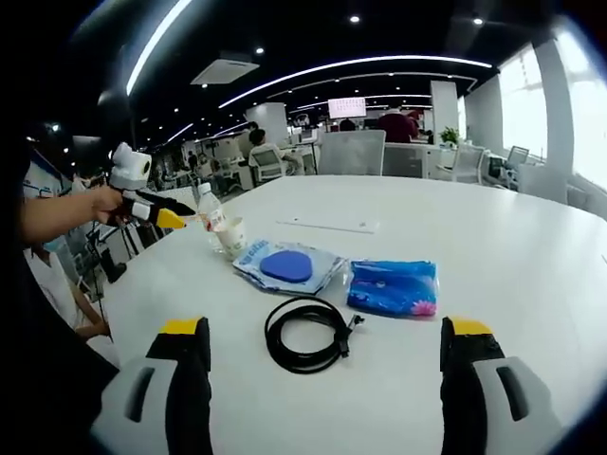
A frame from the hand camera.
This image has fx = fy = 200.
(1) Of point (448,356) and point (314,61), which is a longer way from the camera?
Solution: point (314,61)
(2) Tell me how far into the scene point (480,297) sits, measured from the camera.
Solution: 0.241 m
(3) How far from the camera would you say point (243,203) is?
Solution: 0.854 m
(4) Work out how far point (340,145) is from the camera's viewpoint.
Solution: 1.166 m
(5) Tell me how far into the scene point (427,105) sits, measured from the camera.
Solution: 4.302 m
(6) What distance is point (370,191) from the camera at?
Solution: 0.773 m
